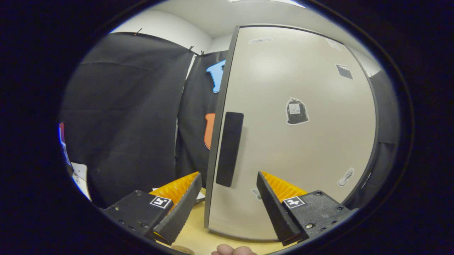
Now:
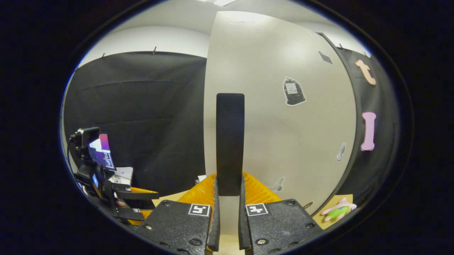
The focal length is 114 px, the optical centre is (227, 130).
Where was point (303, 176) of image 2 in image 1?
hidden
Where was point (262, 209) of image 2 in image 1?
on the gripper
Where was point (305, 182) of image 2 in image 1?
hidden
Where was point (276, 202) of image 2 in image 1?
on the gripper
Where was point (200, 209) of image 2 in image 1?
on the gripper
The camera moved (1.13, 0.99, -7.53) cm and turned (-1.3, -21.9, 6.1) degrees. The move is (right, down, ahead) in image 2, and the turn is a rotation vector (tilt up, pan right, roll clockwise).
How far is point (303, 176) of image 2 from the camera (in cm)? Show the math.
Same point in image 1: hidden, so can't triangulate
Estimated depth ≈ 13.4 cm
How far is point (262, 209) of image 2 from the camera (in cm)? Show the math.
Same point in image 1: it moves with the camera, so can't triangulate
Estimated depth ≈ 5.7 cm
